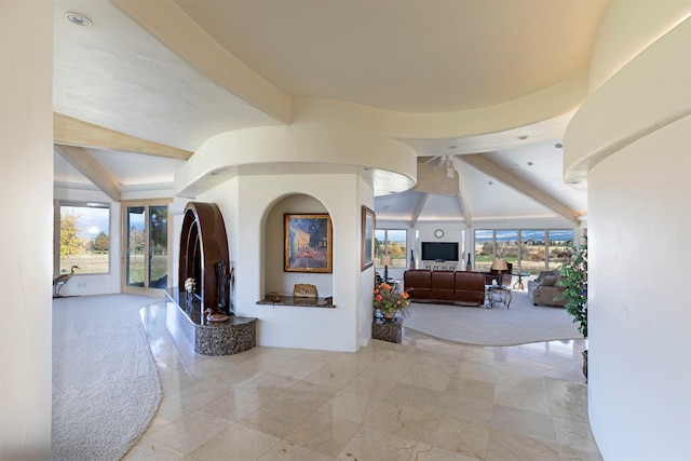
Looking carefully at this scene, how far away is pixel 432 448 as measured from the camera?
2.49 metres

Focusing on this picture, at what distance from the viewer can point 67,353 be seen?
4430mm

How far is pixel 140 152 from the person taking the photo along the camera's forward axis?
566cm

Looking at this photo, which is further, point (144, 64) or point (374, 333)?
point (374, 333)

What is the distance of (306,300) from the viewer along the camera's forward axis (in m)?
4.89

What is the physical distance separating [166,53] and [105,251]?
846cm

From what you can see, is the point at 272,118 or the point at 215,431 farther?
the point at 272,118

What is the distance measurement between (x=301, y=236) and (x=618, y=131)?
4.03 meters

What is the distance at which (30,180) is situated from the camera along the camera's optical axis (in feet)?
3.53

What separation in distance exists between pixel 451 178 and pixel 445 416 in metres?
8.66

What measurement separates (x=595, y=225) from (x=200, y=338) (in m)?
4.47

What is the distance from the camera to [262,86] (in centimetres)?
333

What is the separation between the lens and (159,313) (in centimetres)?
679

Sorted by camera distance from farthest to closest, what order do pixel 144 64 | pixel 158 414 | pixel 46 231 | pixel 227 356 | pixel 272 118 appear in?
pixel 227 356 → pixel 272 118 → pixel 158 414 → pixel 144 64 → pixel 46 231

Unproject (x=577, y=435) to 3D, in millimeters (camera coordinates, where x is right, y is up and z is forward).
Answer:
(1883, -1668, 2688)

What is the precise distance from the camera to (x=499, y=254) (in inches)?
535

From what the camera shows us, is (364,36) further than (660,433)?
Yes

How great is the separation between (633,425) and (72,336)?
22.2 feet

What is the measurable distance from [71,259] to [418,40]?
31.8 feet

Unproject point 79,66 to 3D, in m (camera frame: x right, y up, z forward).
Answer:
(-1.97, 1.21, 2.45)

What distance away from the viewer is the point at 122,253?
8820 millimetres

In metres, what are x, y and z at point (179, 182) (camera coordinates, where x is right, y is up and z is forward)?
(-3.11, 0.89, 6.21)

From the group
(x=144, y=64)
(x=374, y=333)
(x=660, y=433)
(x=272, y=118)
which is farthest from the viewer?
(x=374, y=333)
